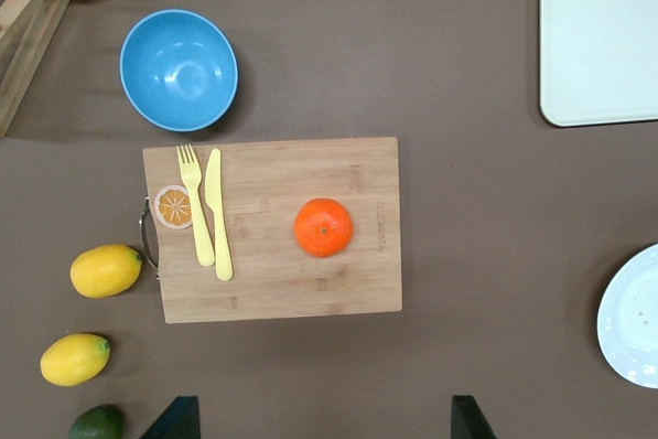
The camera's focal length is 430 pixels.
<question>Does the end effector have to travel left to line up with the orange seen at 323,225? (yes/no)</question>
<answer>yes</answer>
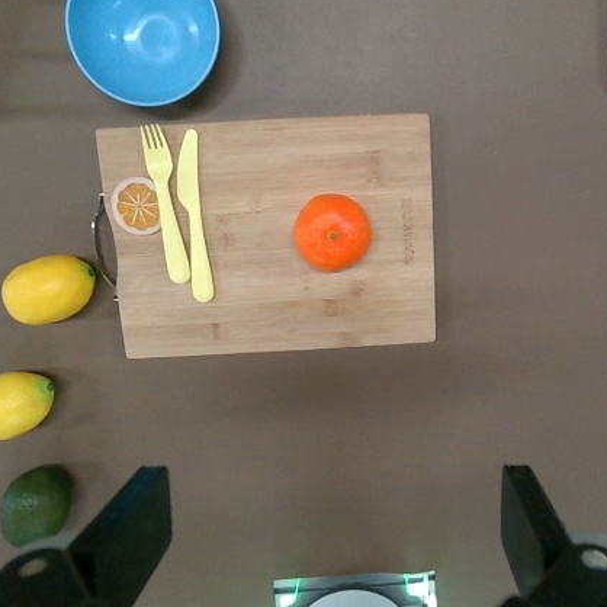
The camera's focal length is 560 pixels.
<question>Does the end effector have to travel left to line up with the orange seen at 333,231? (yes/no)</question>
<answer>yes</answer>
